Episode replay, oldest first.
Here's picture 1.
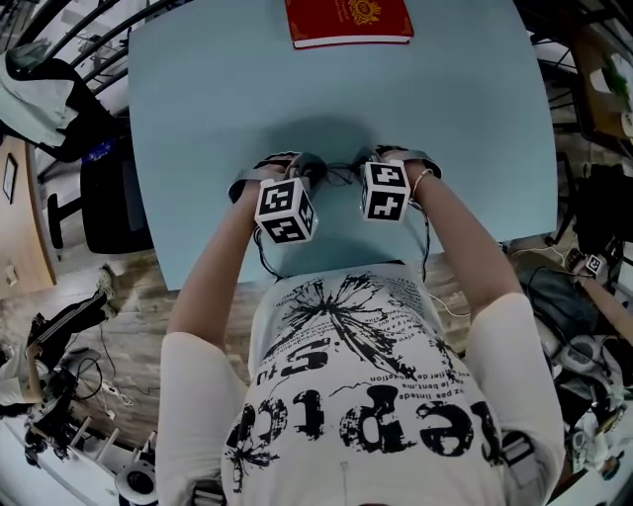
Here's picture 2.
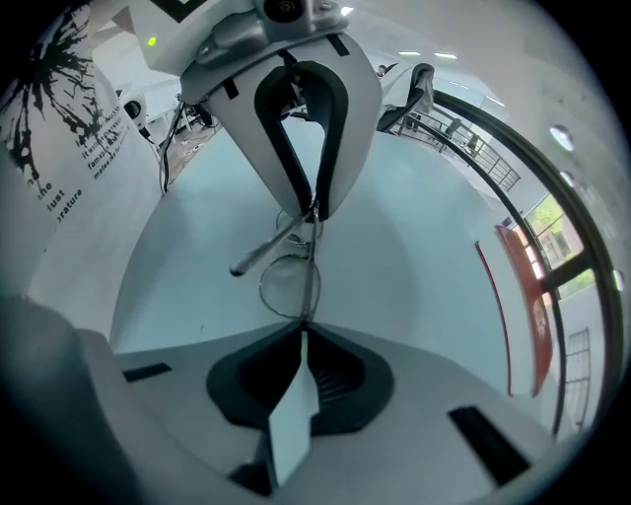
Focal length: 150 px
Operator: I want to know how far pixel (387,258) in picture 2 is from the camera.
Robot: 15.1 cm
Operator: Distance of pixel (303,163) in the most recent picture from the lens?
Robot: 23.6 cm
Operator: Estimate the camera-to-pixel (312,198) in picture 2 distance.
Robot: 8.9 cm
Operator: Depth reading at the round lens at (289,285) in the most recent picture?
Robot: 13.2 cm
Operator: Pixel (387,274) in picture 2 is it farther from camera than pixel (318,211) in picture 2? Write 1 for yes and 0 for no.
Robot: 1
